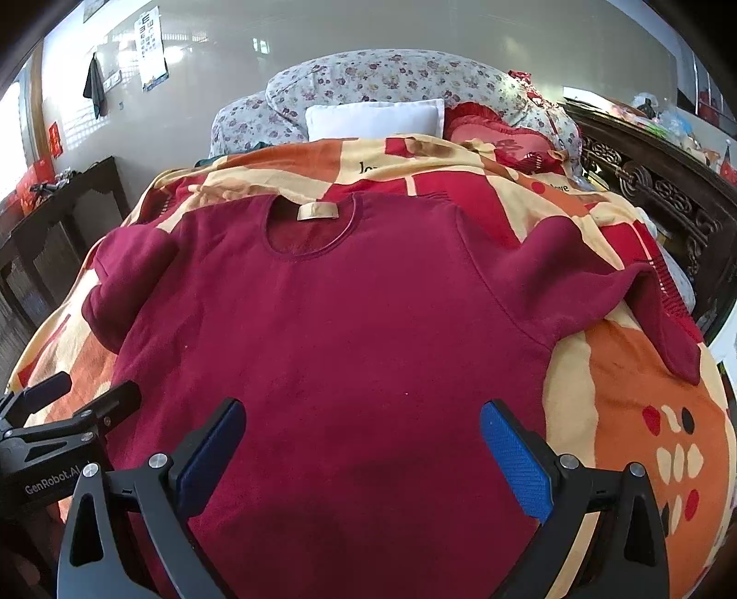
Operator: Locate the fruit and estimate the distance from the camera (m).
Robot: I don't see any fruit in this image.
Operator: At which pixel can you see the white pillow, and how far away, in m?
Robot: <373, 117>, 0.644 m
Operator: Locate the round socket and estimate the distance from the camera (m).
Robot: No round socket in view, so I can't say.
